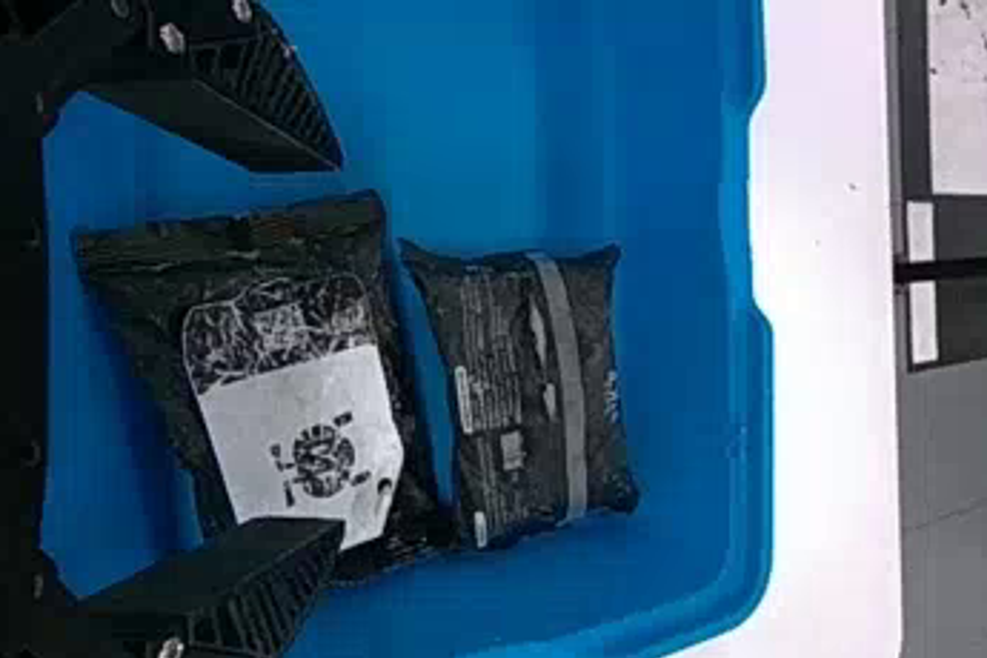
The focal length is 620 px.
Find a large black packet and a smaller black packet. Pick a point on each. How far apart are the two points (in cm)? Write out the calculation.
Large black packet: at (307, 430), depth ≈ 20.1 cm
Smaller black packet: at (524, 416), depth ≈ 21.6 cm
Gap in the image plane ≈ 7.0 cm
Depth gap = 21.6 - 20.1 = 1.5 cm
Straight-line distance = √(gap in the image plane² + depth gap²) = √(7.0² + 1.5²) = 7.2 cm
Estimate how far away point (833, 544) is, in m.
0.369
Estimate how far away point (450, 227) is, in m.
0.257
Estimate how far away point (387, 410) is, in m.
0.216
